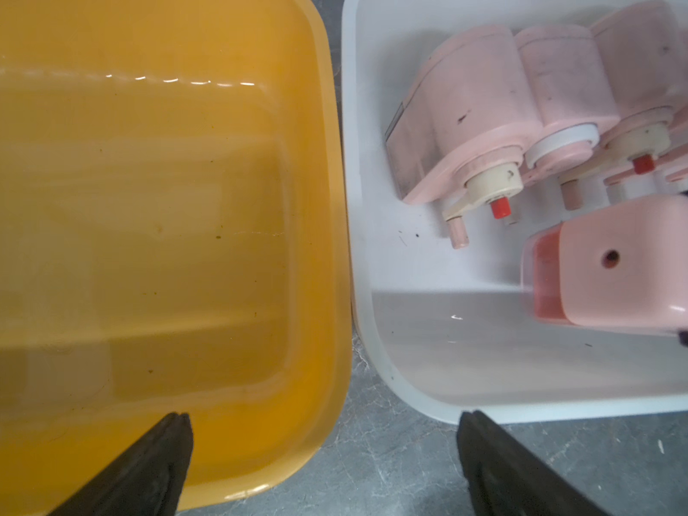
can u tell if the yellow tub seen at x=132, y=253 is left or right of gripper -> left
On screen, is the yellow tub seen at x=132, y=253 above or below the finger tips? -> above
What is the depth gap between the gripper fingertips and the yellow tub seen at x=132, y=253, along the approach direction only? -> approx. 10.7 cm
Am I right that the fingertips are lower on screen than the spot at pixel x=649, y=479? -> no
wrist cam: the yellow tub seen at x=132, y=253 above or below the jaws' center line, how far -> 0.7 cm up
